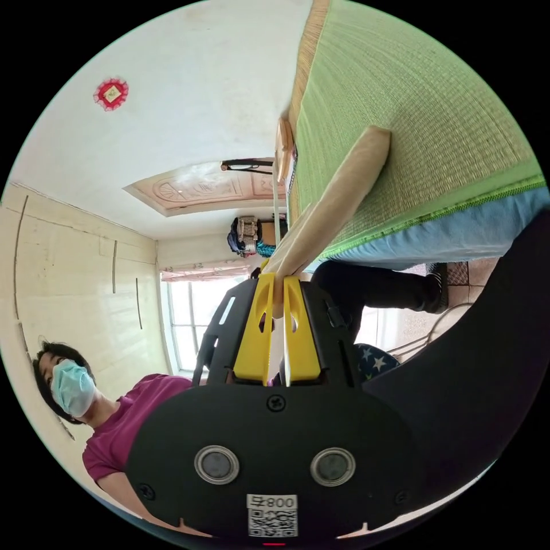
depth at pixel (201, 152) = 3.7 ft
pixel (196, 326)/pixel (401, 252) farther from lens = pixel (196, 326)
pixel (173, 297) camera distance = 11.9 ft
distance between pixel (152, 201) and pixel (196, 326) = 9.7 ft
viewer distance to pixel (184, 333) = 12.0 ft
